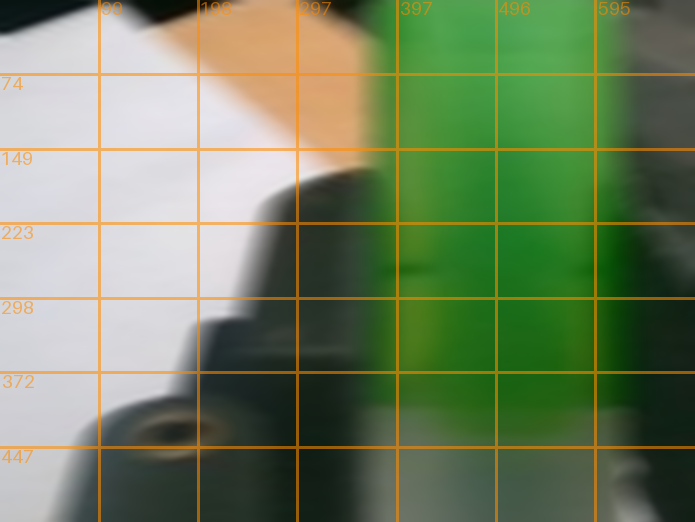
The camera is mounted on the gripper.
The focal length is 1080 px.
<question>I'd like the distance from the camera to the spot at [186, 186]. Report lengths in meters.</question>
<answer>It's about 0.423 meters away.</answer>
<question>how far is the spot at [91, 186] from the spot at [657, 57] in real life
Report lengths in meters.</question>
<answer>Estimated: 1.456 meters.</answer>
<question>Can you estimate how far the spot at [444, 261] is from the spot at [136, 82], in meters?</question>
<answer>Looks like 0.406 meters.</answer>
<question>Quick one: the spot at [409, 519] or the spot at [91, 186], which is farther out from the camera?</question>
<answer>The spot at [91, 186] is more distant.</answer>
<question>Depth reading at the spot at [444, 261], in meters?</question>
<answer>Its depth is about 0.093 meters.</answer>
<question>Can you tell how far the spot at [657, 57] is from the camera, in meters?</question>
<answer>The depth is 1.713 meters.</answer>
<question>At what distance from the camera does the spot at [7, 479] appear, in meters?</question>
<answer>Somewhere near 0.317 meters.</answer>
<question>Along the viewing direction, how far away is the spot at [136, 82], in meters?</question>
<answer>Roughly 0.479 meters.</answer>
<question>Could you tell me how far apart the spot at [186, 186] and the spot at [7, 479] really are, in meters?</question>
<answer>That's roughly 0.144 meters.</answer>
